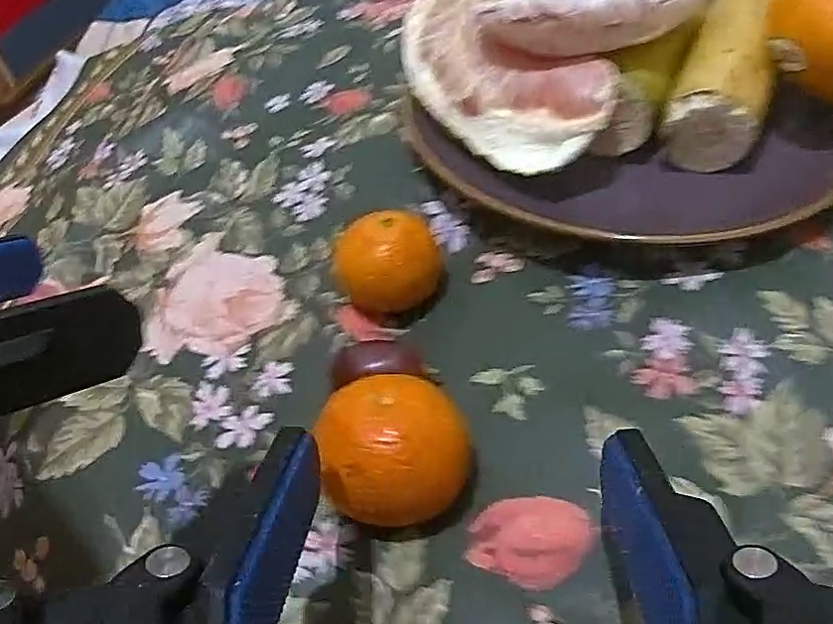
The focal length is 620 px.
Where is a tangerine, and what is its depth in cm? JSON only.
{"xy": [387, 266], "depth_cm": 18.1}
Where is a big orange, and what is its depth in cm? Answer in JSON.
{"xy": [393, 440], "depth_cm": 13.0}
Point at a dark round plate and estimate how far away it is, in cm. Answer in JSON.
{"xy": [812, 154], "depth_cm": 19.9}
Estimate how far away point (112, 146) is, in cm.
26.2
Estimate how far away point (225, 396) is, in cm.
17.5
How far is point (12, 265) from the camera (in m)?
0.14
